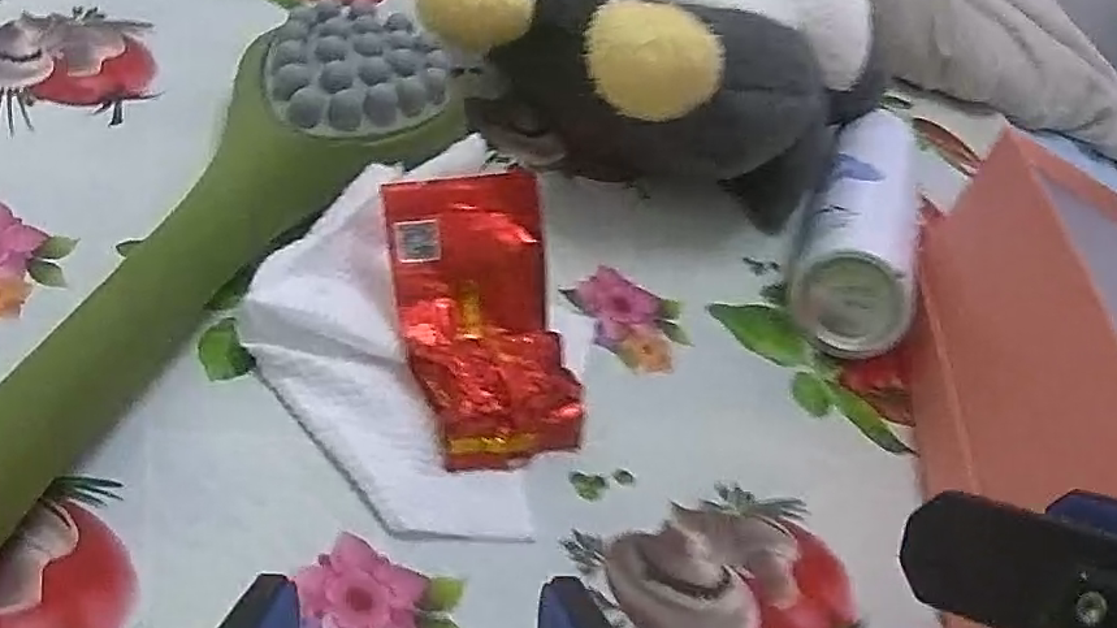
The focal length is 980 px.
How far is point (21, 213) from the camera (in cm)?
33.5
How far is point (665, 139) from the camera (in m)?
0.409
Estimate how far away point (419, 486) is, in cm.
30.8
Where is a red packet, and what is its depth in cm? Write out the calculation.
Pixel: (462, 239)
Opposite edges: (451, 180), (514, 465)
Size in the image = sqrt((514 - 451)**2 + (465 - 180)**2) = 292 px
Actual size ~ 10.1 cm
Distance from the camera = focal length * actual size / size in the image = 980 * 10.1 / 292 = 33.9 cm
